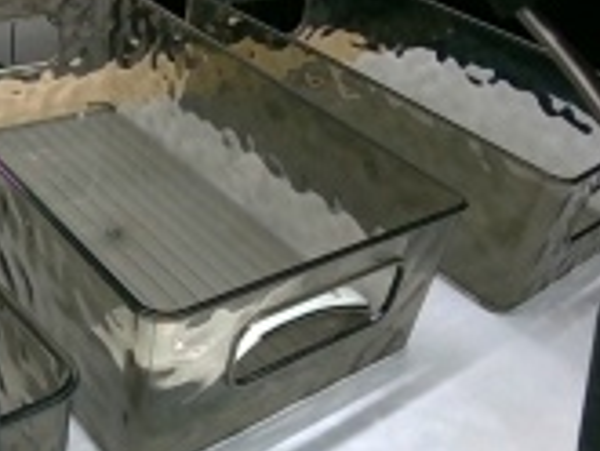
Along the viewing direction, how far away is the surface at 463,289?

15.9 inches

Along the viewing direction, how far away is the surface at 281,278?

9.8 inches

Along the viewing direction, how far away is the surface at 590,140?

19.3 inches

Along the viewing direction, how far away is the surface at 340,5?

23.3 inches

